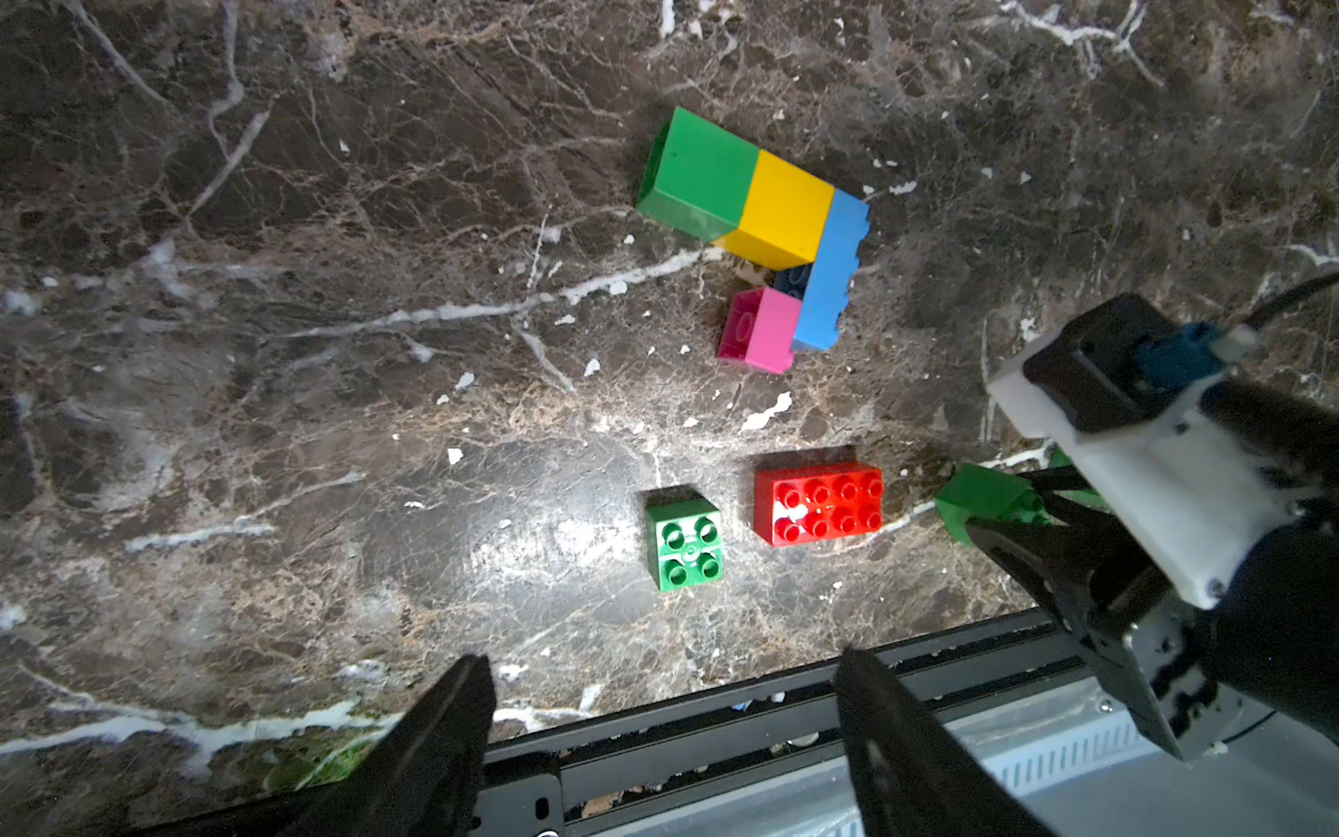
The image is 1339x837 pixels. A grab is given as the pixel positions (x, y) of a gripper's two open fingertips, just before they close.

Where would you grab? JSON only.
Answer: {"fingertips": [[709, 276], [844, 326]]}

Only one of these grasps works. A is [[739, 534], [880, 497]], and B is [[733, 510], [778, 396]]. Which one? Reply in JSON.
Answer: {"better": "A", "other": "slips"}

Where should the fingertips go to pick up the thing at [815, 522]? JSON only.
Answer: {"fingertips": [[810, 549], [812, 446]]}

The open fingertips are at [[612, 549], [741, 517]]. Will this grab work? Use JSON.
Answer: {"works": true}

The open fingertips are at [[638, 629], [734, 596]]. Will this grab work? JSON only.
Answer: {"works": false, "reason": "misses"}

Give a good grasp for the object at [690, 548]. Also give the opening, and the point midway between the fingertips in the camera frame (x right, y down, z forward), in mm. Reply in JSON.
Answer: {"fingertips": [[626, 550], [729, 531]], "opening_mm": 53, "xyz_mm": [11, 62, 231]}

